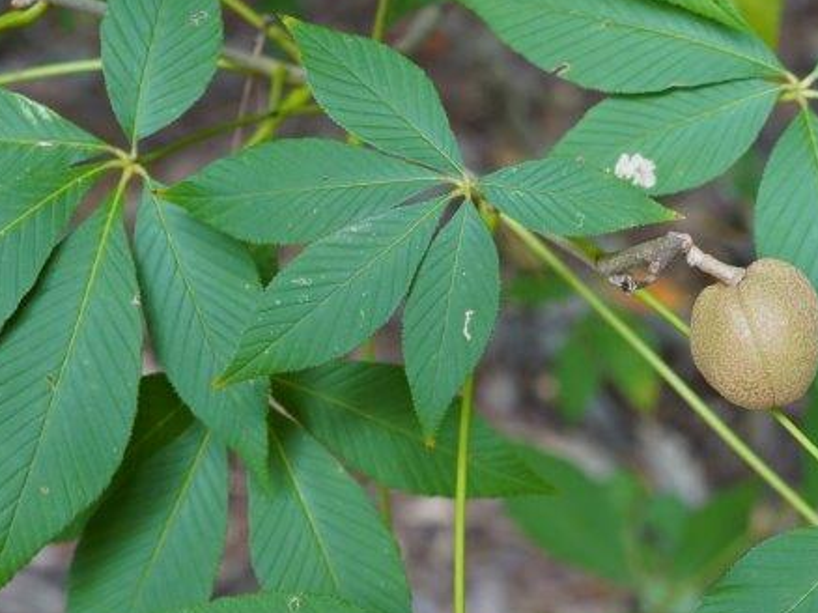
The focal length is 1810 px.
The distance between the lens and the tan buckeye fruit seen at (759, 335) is 415 millimeters.
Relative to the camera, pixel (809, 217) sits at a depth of 434 millimeters.
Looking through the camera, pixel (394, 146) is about 413 millimeters away.
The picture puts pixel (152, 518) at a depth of 452 millimeters.
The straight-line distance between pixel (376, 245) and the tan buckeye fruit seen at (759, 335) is 89 millimeters.
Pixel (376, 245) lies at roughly 406 millimeters from the camera.
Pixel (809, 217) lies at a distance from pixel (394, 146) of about 100 millimeters.
